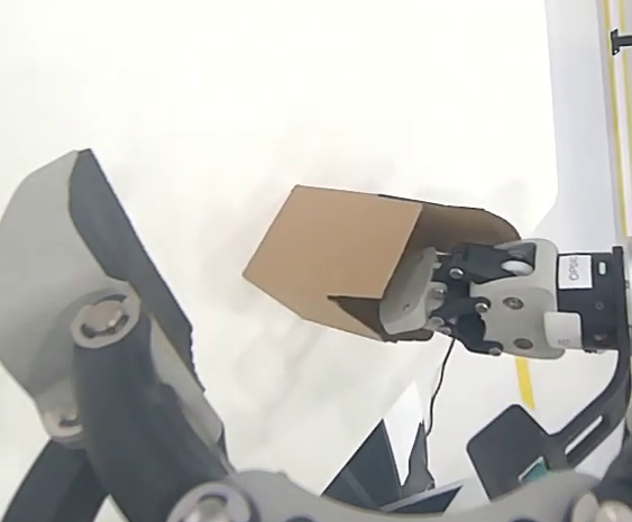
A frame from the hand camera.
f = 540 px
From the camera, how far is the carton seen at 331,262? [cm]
34.7 centimeters
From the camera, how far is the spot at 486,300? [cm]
30.8 centimeters
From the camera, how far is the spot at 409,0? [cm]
47.8 centimeters
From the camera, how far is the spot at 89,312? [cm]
8.6 centimeters
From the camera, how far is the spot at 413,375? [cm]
59.4 centimeters
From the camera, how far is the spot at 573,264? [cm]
28.9 centimeters
